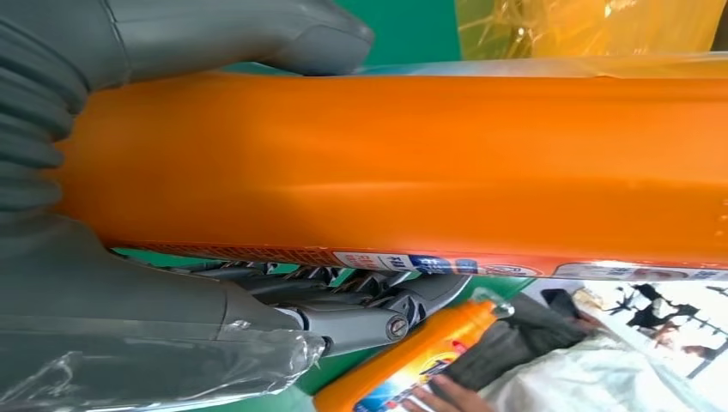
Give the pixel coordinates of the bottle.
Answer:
(412, 164)

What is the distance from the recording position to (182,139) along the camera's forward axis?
9.3 cm
